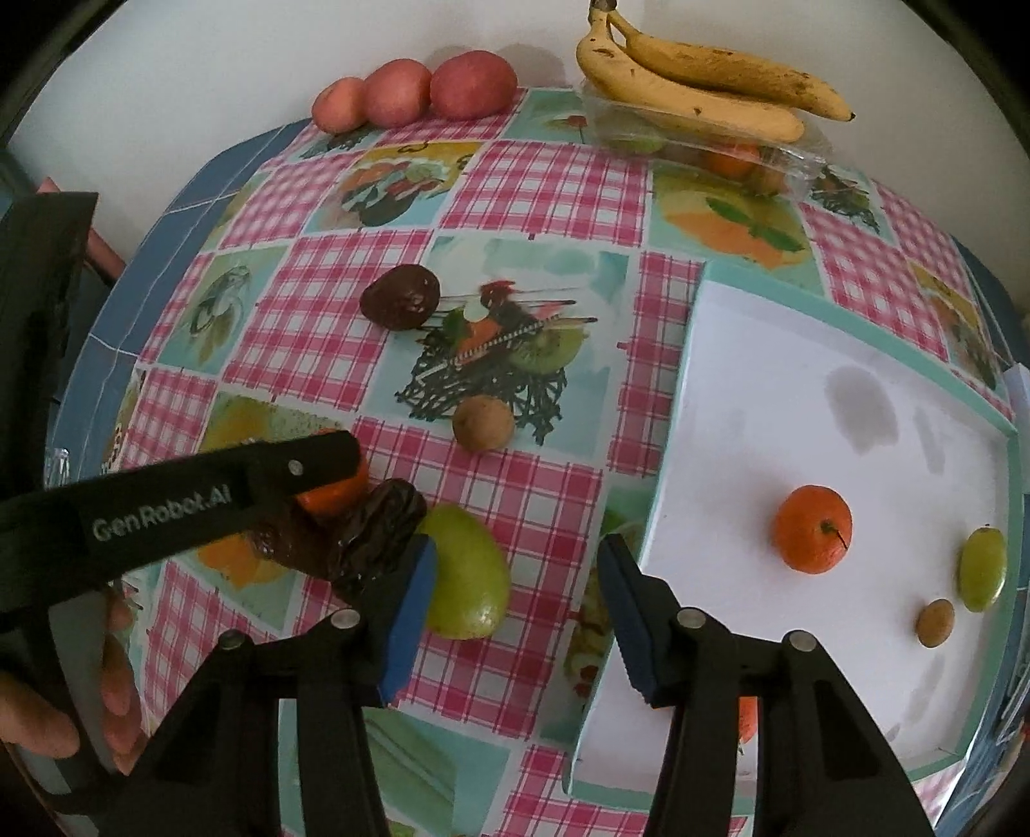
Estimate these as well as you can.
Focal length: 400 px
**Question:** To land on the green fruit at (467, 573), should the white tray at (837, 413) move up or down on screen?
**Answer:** Down

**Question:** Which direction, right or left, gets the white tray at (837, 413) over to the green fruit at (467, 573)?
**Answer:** Left

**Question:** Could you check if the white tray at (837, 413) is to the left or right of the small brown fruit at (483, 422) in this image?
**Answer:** Right

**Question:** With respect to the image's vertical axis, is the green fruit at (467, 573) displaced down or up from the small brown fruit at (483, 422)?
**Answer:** Down

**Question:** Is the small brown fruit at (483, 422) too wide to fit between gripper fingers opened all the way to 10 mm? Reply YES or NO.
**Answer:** YES

